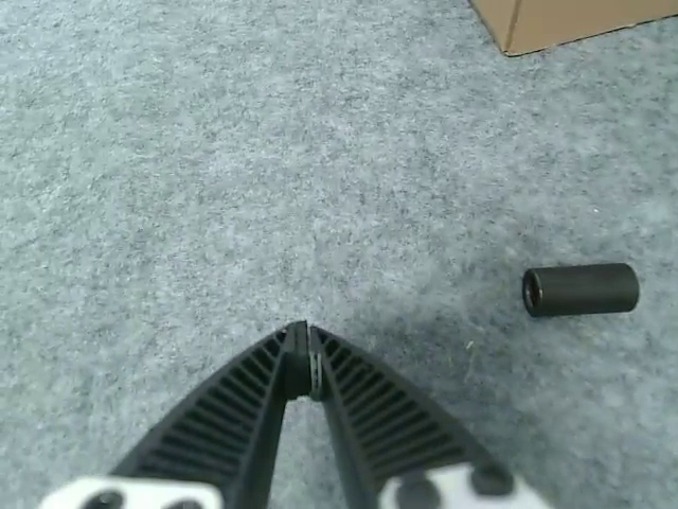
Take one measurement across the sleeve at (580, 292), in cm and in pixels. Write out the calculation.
Physical size ≈ 1.7 cm
Edges: (579, 265), (582, 313)
Size in pixels = sqrt((582 - 579)^2 + (313 - 265)^2) = 48 px
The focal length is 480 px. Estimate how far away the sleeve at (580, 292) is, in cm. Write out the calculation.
Depth = focal length * physical size / size in pixels = 480 * 1.7 / 48 = 17.0 cm
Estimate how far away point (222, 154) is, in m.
0.233
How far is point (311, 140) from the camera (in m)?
0.232
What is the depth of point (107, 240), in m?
0.215
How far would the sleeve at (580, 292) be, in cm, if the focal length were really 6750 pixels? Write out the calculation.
Depth = focal length * physical size / size in pixels = 6750 * 1.7 / 48 = 239.1 cm
